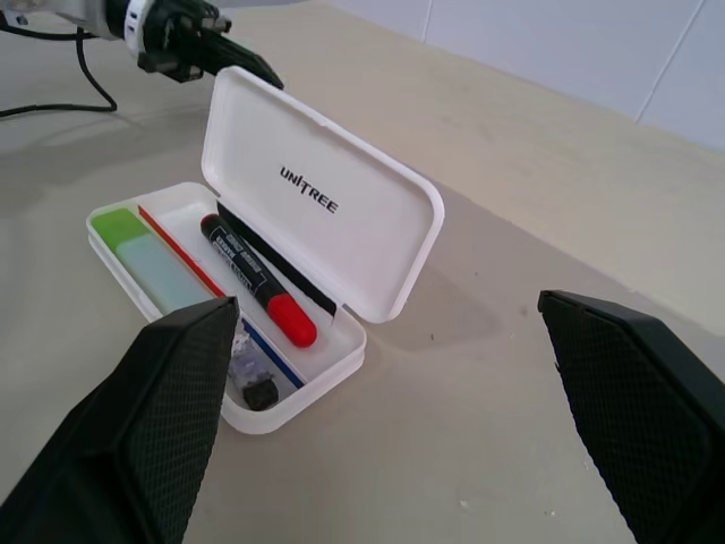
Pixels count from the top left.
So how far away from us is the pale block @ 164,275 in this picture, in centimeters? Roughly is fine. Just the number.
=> 26
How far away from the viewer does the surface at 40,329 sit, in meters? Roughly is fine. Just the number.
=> 0.24
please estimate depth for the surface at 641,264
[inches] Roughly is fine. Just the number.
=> 14
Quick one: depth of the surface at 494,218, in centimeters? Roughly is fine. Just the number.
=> 38
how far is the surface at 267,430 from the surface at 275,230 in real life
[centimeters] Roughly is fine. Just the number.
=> 13
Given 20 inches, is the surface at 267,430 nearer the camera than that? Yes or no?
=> yes
